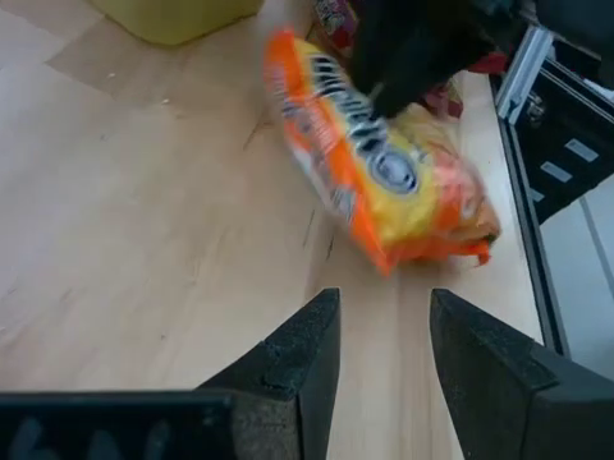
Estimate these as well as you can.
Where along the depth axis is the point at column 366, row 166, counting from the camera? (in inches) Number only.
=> 6.3
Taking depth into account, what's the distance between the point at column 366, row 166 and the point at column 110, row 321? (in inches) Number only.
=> 4.0
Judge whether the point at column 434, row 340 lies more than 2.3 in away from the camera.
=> Yes
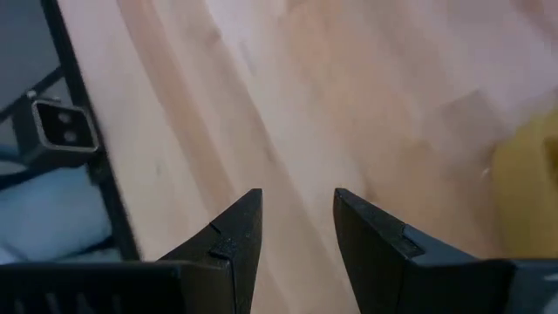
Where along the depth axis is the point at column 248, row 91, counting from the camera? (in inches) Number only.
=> 8.6
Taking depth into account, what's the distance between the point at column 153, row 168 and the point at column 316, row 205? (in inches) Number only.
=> 5.5
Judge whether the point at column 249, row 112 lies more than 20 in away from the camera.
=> No
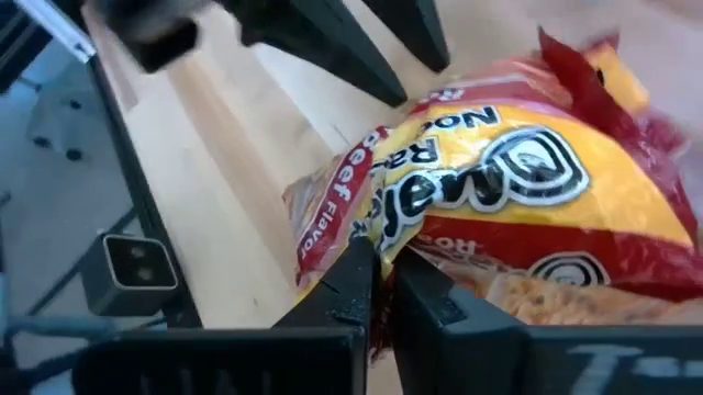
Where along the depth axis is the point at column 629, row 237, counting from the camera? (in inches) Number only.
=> 3.5
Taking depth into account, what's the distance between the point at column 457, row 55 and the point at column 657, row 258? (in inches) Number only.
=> 6.3
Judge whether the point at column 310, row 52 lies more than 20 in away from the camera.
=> No
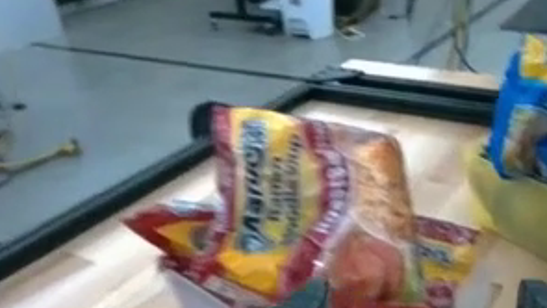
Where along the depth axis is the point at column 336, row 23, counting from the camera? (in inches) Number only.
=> 187.3
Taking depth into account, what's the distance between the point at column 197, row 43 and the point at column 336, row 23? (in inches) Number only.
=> 42.1
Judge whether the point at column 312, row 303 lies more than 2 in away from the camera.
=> Yes
